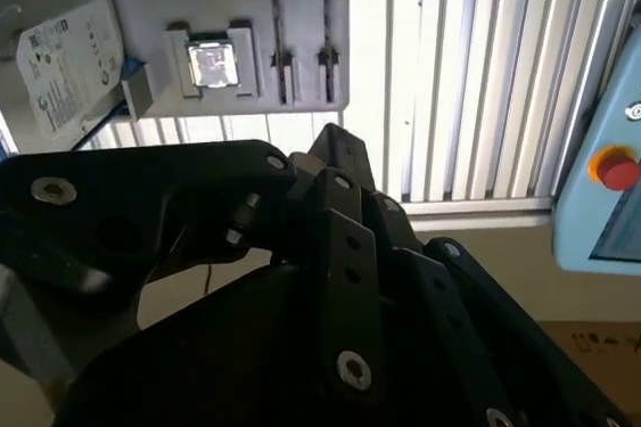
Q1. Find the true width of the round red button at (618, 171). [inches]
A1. 1.2 inches.

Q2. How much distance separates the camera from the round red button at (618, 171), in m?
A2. 0.353 metres.

